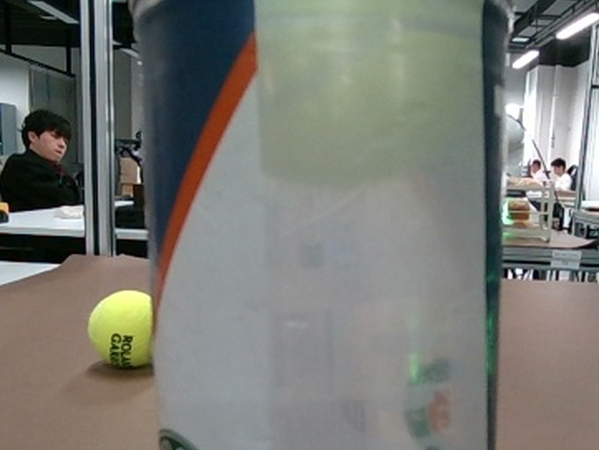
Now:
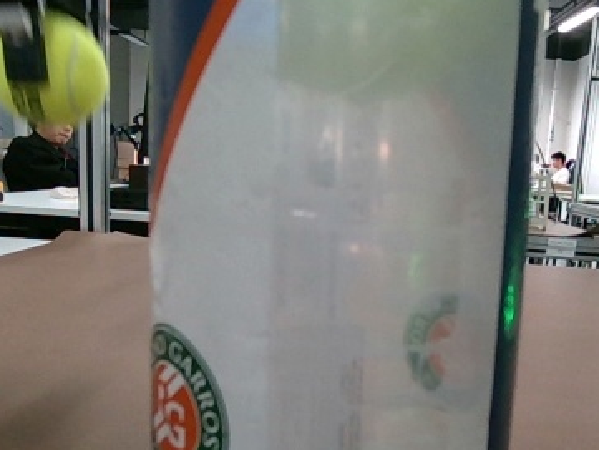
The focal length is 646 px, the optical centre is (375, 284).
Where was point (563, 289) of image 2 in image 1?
[568, 307]
